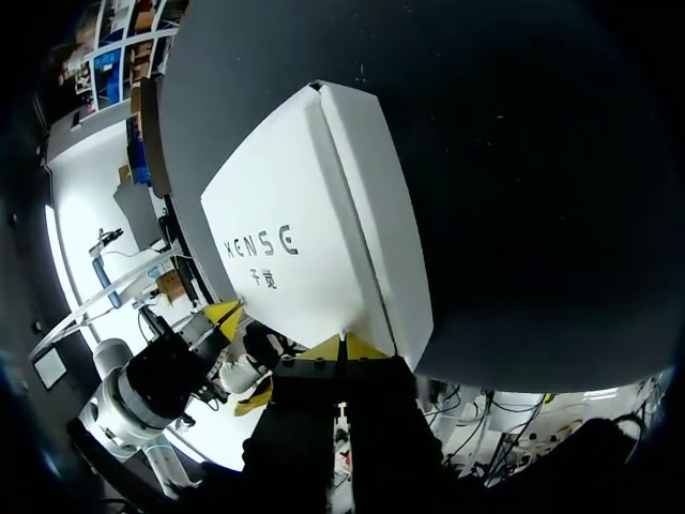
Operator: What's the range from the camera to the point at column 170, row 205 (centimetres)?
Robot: It's roughly 101.2 centimetres from the lens.
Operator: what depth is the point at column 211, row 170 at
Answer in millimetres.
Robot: The point at column 211, row 170 sits about 256 millimetres away.
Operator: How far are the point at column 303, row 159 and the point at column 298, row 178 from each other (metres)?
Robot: I'd say 0.009 metres.
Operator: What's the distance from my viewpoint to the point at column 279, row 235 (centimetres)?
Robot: Approximately 10.7 centimetres.
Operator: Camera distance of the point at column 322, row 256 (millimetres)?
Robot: I'd say 93 millimetres.
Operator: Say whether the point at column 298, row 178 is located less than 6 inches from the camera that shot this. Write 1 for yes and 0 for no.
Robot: 1
